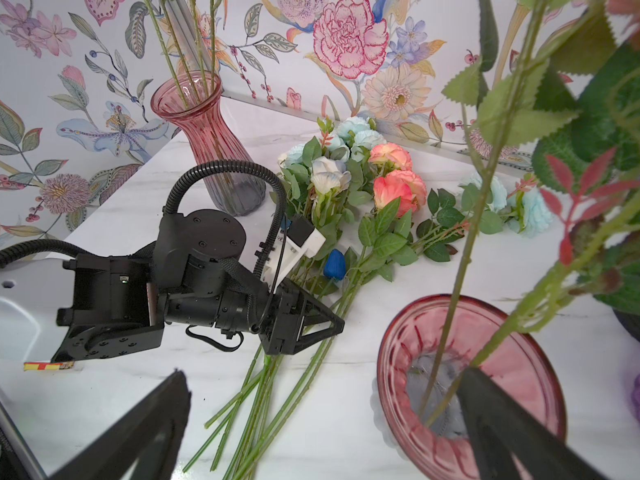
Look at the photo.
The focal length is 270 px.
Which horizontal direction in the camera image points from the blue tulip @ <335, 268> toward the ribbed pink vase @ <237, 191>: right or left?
Left
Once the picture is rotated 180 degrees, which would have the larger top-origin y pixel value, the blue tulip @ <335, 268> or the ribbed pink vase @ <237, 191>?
The ribbed pink vase
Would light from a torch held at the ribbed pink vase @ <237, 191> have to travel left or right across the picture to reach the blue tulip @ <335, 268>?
Right
